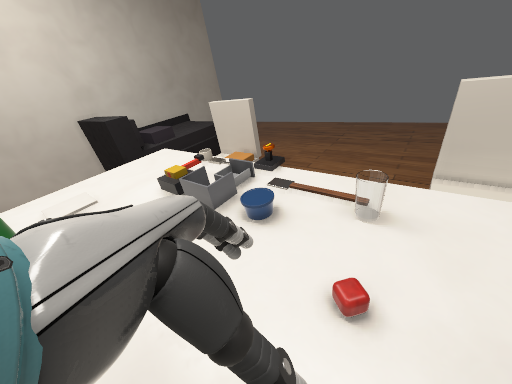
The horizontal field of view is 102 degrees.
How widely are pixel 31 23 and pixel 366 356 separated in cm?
373.8

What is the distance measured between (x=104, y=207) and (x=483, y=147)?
173.5 centimetres

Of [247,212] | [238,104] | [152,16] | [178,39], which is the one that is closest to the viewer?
[247,212]

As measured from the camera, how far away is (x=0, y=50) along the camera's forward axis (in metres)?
2.075

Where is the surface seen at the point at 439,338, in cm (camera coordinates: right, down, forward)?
(27.5, 22.0, 31.3)

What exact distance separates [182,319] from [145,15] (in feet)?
13.645

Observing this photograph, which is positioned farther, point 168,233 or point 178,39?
point 178,39

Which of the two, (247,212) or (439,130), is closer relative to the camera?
(247,212)

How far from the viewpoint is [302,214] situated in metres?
0.618

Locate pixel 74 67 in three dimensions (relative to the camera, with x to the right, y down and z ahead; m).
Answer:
(-2.187, -1.500, 2.511)

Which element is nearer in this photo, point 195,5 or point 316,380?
point 316,380

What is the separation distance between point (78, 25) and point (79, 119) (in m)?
1.074

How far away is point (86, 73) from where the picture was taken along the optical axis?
8.549 ft

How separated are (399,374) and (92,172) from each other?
3586mm

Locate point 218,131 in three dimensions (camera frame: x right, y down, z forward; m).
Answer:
(-0.363, -0.586, 2.018)

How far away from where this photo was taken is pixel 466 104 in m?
0.956

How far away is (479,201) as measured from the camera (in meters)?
0.548

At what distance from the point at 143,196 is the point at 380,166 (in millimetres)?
2466

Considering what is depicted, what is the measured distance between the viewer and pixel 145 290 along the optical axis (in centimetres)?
6.4

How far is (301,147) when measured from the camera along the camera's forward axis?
10.985 feet

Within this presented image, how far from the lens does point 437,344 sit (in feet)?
1.007

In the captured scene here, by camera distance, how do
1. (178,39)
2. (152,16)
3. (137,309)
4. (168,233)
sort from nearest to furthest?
1. (137,309)
2. (168,233)
3. (152,16)
4. (178,39)

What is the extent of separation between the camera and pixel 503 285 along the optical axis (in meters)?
0.362
